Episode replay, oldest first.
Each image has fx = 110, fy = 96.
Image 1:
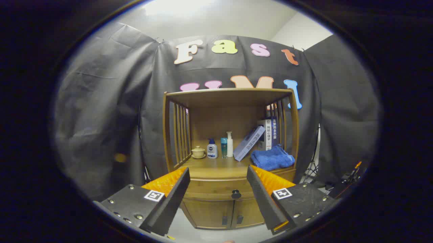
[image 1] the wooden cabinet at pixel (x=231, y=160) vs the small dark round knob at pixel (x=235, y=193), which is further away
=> The wooden cabinet, by depth.
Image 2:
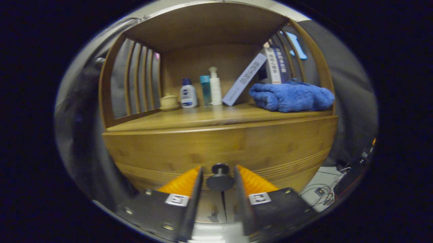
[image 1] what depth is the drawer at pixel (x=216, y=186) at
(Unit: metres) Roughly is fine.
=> It's roughly 0.38 m from the lens.
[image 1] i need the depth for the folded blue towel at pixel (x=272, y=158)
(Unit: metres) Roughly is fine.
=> That's 0.43 m.
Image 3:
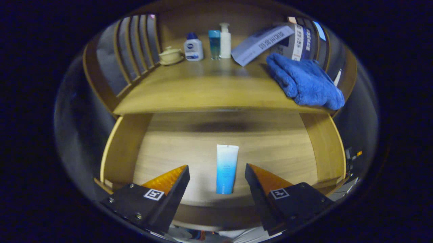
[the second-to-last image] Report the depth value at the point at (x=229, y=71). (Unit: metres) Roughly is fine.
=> Close to 0.47 m.
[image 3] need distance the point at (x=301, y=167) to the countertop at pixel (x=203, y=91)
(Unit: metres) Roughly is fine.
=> 0.31 m
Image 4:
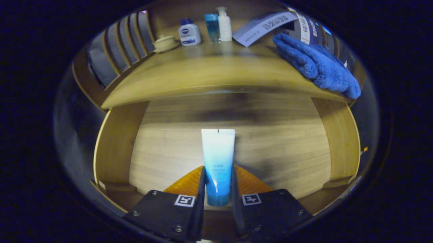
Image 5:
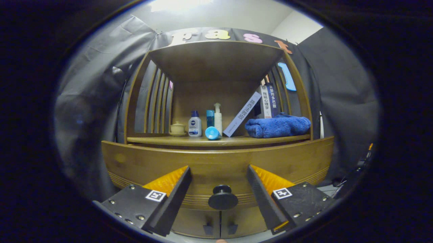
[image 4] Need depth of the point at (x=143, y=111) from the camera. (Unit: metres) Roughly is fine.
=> Around 0.24 m.
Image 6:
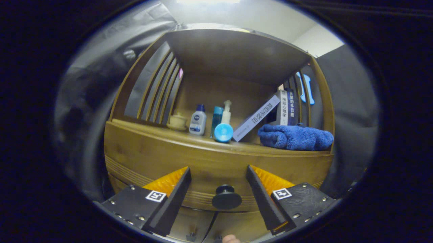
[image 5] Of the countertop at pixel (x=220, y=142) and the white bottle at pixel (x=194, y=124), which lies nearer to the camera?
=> Looks like the countertop.
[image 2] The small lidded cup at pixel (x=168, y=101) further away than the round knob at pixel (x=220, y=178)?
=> yes
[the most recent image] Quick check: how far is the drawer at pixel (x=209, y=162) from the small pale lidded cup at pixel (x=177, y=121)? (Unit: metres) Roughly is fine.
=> I'd say 0.32 m.
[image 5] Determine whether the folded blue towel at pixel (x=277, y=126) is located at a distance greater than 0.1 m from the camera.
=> yes
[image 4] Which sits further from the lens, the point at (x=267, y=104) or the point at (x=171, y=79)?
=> I'd go with the point at (x=267, y=104).
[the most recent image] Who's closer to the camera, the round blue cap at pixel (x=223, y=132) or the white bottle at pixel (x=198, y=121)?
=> The round blue cap, by the look of it.
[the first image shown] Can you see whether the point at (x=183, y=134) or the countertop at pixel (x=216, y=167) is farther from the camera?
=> The more distant is the point at (x=183, y=134).
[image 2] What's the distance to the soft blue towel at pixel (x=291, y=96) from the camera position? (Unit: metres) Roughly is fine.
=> Close to 0.15 m.
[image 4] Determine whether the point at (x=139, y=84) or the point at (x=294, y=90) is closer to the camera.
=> That's the point at (x=294, y=90).
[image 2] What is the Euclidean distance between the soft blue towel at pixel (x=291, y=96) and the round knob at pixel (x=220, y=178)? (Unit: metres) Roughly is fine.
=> Approximately 0.18 m.
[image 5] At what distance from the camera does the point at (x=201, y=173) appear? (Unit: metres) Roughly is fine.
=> 0.16 m from the camera.
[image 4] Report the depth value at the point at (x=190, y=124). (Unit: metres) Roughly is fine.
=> I'd estimate 0.22 m.
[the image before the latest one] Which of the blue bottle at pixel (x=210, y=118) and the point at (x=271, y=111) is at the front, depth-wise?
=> The point at (x=271, y=111), it seems.
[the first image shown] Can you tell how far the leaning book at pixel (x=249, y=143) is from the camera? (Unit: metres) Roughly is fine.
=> It's about 0.58 m away.
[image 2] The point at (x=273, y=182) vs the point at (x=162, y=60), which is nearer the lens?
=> Going with the point at (x=273, y=182).
